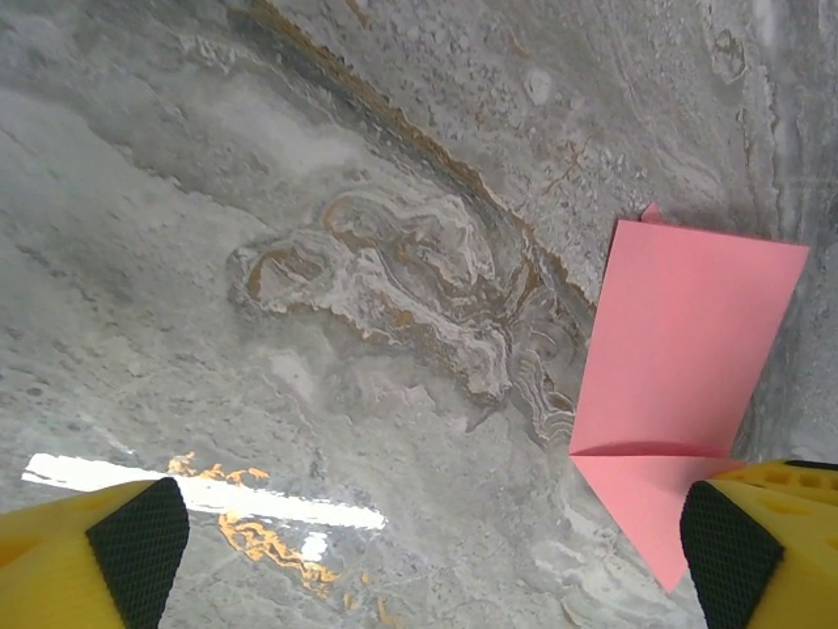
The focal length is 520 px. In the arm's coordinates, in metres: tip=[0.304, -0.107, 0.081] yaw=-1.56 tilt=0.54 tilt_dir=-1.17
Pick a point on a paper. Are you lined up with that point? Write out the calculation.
Paper: pixel (681, 341)
Going straight down, the gripper lands at: (319, 384)
Offset right in the image ≈ 0.162 m
Offset up in the image ≈ -0.011 m (measured parallel to the ground, though from here the point appears above the landing spot)
Image right, in the arm's axes = (cos(yaw), sin(yaw)) = (cos(-1.56), sin(-1.56)) = (0.011, -1.000)
Image up, in the arm's axes = (-sin(yaw), cos(yaw)) = (1.000, 0.011)
Move = offset right × image right + offset up × image up = 0.162 × (0.011, -1.000) + (-0.011) × (1.000, 0.011) = (-0.009, -0.162) m
Goal = tip + move = (0.304, -0.107) + (-0.009, -0.162) = (0.295, -0.269) m
Distance to move = √((-0.009)² + (-0.162)²) = 0.162 m
Lined up (within 0.02 m)? 0.162 ≥ 0.02, so no
